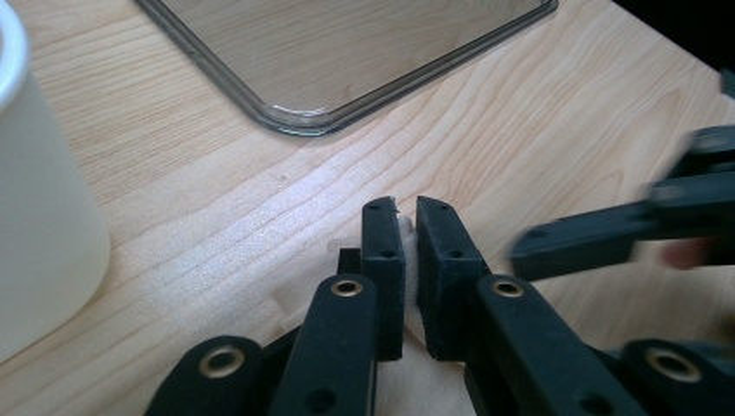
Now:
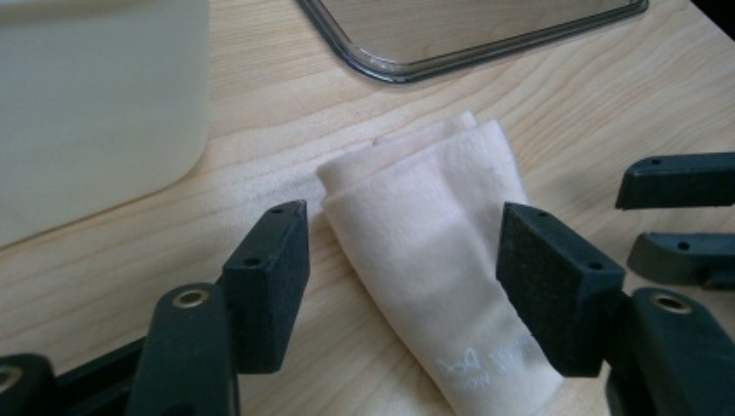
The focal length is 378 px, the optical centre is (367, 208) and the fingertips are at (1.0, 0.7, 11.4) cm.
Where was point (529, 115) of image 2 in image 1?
[465, 137]
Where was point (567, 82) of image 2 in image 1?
[497, 94]
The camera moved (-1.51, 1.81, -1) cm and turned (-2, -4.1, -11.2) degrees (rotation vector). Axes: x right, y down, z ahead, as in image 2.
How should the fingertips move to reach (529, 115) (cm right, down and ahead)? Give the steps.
Same point in image 1: (465, 137)
Lens distortion: small
With the camera's turn undone = (465, 137) rotated by (2, 4.1, 11.2) degrees = (509, 145)
Disparity in y = 145 - 115 = 30 px
Pixels from centre = 145 - 208 = -63 px
Depth = (focal length * move down - pixels from centre * move ahead) / disparity = (378 * 1.81 - (-63) * (-1)) / 30 = (684.18 - 63) / 30 = 621.18 / 30 = 20.7 cm
Right of the camera = (x - centre x) * depth / focal length = (529 - 367) * 20.7 / 378 = 8.9 cm
Down from the camera = (y - centre y) * depth / focal length = (115 - 208) * 20.7 / 378 = -5.1 cm
From the fingertips = (right, down, depth) - fingertips = (8.9, -5.1, 20.7) - (1.0, 0.7, 11.4) = (7.9, -5.8, 9.3) cm
Between the fingers? no
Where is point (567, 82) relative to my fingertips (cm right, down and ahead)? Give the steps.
Same point in image 1: (497, 94)
Lens distortion: small
With the camera's turn undone = (497, 94) rotated by (2, 4.1, 11.2) degrees = (551, 107)
Disparity in y = 107 - 82 = 25 px
Pixels from centre = 107 - 208 = -101 px
Depth = (focal length * move down - pixels from centre * move ahead) / disparity = (378 * 1.81 - (-101) * (-1)) / 25 = (684.18 - 101) / 25 = 583.18 / 25 = 23.3 cm
Right of the camera: about 12.5 cm
Down from the camera: about -7.9 cm
From the fingertips = (right, down, depth) - fingertips = (12.5, -7.9, 23.3) - (1.0, 0.7, 11.4) = (11.5, -8.6, 11.9) cm
Between the fingers? no
